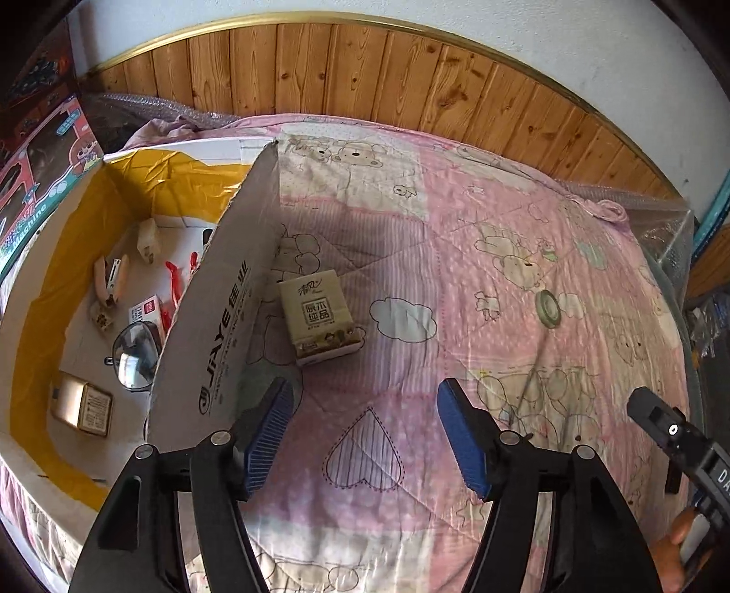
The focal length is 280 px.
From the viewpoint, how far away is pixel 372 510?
0.178 meters

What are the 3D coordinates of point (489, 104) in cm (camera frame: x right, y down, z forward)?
(23.0, -37.8, 37.6)

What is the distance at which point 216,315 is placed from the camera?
5.75 inches

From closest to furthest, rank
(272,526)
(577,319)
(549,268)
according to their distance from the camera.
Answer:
(272,526)
(577,319)
(549,268)

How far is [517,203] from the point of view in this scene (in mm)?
417

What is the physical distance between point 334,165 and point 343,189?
6.4 centimetres

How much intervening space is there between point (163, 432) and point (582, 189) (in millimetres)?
796

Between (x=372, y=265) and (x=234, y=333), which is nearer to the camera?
(x=234, y=333)

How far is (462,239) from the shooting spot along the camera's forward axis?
339 mm

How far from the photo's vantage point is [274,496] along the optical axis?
173 mm

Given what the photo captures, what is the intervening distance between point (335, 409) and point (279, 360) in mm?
63

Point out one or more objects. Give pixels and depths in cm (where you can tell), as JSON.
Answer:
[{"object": "small tan box", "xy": [85, 404]}, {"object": "tissue pack", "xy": [320, 317], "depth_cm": 22.8}, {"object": "wooden panel wall", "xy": [365, 78], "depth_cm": 36.4}, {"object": "white cardboard box", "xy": [219, 319], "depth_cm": 15.3}, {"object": "stapler", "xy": [112, 281]}]

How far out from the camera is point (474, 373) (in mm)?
250

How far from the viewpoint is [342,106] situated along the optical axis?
416mm

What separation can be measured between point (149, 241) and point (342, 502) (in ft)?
1.053

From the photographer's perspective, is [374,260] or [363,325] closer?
[363,325]

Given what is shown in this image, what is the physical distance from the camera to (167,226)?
27.1 cm

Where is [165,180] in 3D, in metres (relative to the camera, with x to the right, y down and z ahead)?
(-0.209, -0.135, 0.217)
